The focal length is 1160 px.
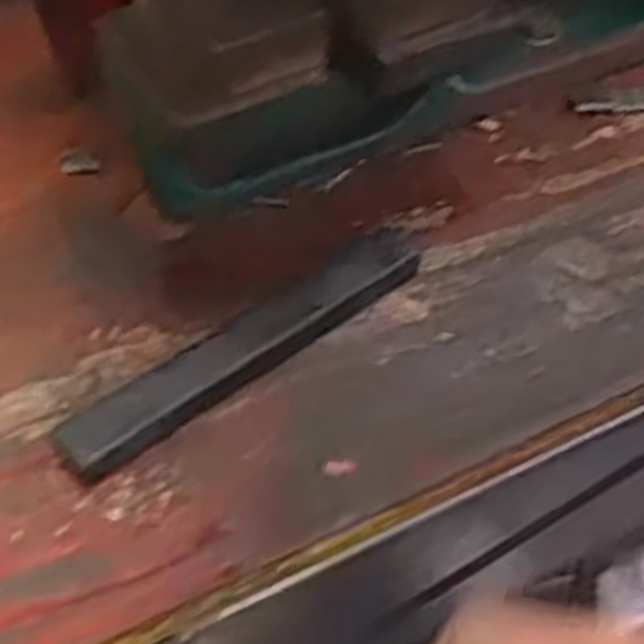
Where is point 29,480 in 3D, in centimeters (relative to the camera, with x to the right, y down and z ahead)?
(-9.7, 5.2, 37.8)

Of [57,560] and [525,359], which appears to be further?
[525,359]

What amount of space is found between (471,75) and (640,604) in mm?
282

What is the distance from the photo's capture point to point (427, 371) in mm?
415

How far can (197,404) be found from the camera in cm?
39.4

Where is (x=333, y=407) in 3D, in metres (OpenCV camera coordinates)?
(0.004, 0.029, 0.399)

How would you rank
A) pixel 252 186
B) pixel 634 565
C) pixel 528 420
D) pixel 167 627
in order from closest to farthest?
1. pixel 167 627
2. pixel 528 420
3. pixel 252 186
4. pixel 634 565

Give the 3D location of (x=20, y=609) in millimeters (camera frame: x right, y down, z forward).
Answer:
(-92, 88, 349)

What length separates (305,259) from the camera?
1.528 feet

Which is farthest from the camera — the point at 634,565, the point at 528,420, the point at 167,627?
the point at 634,565

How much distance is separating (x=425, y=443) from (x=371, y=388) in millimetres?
29

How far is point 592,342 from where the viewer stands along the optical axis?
0.424m

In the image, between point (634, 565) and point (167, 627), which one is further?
point (634, 565)

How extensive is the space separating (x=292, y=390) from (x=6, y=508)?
0.104 metres

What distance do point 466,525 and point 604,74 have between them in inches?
8.74

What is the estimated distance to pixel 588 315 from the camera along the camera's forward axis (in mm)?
433

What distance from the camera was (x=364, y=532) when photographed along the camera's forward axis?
0.377m

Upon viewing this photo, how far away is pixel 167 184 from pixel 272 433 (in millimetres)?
123

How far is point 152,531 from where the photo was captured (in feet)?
1.205

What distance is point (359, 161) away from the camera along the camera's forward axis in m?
0.489

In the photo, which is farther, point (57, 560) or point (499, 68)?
point (499, 68)

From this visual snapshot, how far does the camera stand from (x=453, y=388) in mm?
410

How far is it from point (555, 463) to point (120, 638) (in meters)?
0.167
